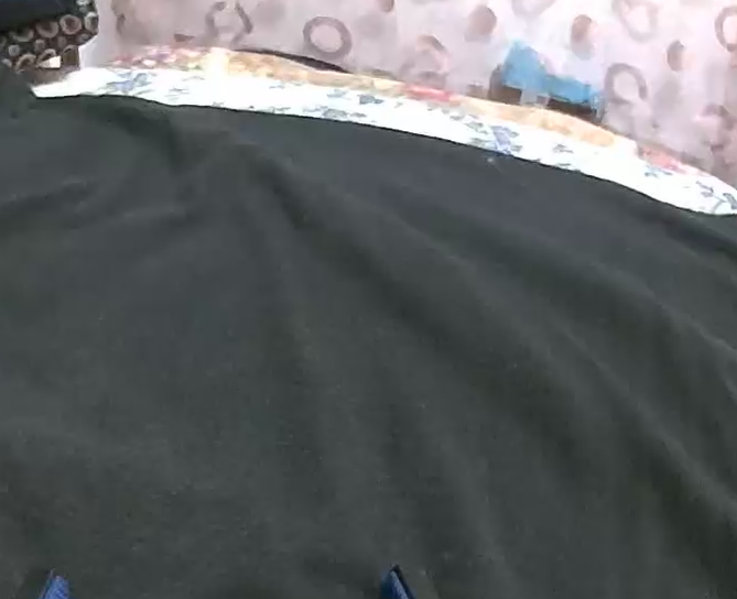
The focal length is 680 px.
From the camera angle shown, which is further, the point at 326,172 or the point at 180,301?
the point at 326,172

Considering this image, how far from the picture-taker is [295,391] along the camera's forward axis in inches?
6.57

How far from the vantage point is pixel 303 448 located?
0.494ft

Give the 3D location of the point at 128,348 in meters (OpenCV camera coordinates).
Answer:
(-0.063, 0.012, 0.169)

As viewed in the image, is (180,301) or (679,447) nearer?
(679,447)

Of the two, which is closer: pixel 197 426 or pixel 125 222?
pixel 197 426

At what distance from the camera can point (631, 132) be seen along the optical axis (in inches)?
79.80

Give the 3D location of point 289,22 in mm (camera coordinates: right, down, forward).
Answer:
(-221, -923, 2107)

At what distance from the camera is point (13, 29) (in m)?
0.356

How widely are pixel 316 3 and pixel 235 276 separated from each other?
2.091 metres

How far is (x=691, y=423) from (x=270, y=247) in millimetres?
139

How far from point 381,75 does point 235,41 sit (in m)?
0.506

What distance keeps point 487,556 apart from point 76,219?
6.73 inches

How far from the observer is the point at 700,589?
128mm

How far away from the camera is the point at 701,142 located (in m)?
1.971

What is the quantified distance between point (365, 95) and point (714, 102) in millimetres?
1934

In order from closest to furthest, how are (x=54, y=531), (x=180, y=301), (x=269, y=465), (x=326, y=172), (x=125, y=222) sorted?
(x=54, y=531) < (x=269, y=465) < (x=180, y=301) < (x=125, y=222) < (x=326, y=172)

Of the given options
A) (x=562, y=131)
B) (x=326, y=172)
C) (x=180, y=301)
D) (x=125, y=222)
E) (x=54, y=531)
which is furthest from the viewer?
(x=562, y=131)

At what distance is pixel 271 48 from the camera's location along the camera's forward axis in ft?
7.093

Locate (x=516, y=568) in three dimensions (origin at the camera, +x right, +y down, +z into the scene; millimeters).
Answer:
(32, 54, 130)

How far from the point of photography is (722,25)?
1.782 m

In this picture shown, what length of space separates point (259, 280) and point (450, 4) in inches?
80.08

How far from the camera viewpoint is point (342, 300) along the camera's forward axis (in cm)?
20.0
